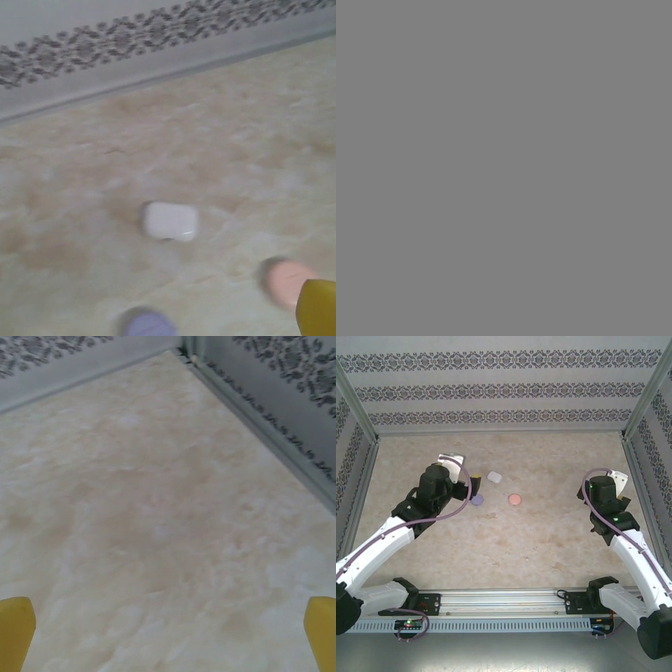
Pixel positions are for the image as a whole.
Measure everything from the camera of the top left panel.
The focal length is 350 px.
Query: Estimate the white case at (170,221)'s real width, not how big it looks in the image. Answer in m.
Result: about 0.041 meters
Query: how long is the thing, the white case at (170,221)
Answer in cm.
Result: about 6.3 centimeters
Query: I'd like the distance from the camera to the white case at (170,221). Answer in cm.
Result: about 38.2 centimeters
